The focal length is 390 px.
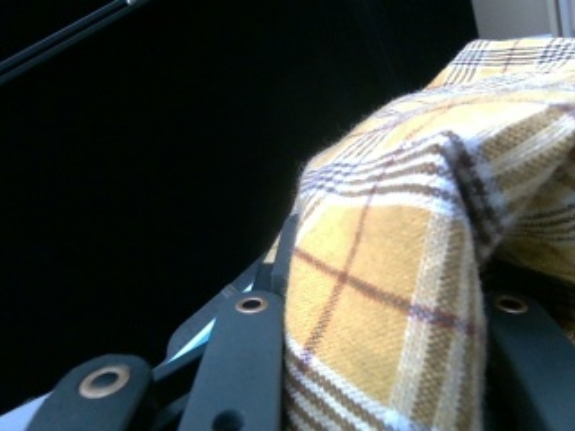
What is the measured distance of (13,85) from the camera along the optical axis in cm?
94.6

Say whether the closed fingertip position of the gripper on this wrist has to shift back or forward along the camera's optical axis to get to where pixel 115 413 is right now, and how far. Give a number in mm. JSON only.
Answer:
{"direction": "back", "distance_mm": 55}

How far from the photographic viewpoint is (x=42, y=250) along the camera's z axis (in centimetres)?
106.4

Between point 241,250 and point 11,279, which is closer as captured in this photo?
point 11,279

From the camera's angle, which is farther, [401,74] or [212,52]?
[401,74]

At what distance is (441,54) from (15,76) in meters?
1.336

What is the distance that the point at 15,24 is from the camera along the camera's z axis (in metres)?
0.921

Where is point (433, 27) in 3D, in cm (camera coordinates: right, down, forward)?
(54.1, -69.5, 139.5)

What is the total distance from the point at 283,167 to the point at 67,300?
0.730 meters

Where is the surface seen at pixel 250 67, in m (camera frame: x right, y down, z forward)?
(-0.105, -0.433, 1.150)

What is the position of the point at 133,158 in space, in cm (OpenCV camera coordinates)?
(-40.8, -15.2, 108.4)

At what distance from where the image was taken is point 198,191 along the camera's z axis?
1189 millimetres

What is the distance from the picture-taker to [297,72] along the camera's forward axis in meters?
1.224

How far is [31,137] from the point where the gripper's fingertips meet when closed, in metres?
1.092

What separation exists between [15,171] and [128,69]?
0.366 meters

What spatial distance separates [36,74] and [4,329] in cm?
66.0

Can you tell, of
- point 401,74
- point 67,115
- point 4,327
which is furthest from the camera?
point 401,74

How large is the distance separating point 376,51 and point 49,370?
1.406 m

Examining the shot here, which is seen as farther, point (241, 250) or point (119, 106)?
point (241, 250)

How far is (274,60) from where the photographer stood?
117.7cm

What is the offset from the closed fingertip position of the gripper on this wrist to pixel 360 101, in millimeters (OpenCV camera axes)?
(235, -402, 1223)

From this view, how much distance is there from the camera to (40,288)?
3.577 feet

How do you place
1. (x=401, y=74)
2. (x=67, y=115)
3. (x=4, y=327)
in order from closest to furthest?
(x=67, y=115) < (x=4, y=327) < (x=401, y=74)

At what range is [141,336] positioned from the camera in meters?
1.251

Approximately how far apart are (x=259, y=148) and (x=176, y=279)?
482 mm

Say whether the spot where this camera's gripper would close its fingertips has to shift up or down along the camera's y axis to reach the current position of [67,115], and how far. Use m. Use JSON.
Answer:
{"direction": "up", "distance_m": 0.250}

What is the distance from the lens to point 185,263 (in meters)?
1.243
